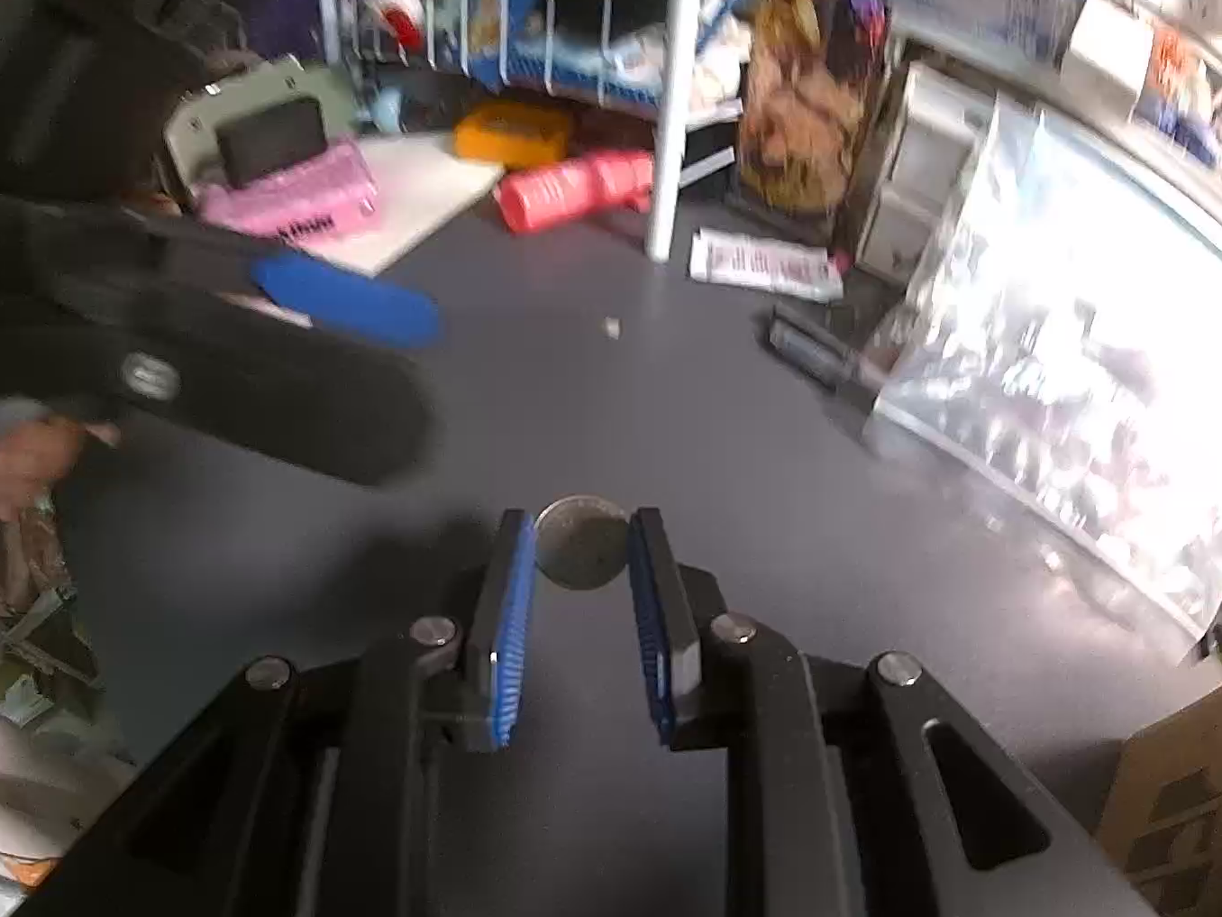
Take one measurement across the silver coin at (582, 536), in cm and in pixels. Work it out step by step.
Real size ≈ 2.4 cm
Endpoints: (582, 494), (582, 591)
Apparent size = 591 - 494 = 97 px
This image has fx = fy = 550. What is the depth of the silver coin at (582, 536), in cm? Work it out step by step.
Depth = focal length · real size / apparent size = 550 · 2.4 / 97 = 13.6 cm
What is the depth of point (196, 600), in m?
0.15
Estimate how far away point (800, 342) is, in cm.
23.6
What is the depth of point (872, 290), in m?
0.28
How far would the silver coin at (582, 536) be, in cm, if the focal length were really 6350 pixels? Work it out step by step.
Depth = focal length · real size / apparent size = 6350 · 2.4 / 97 = 157.1 cm
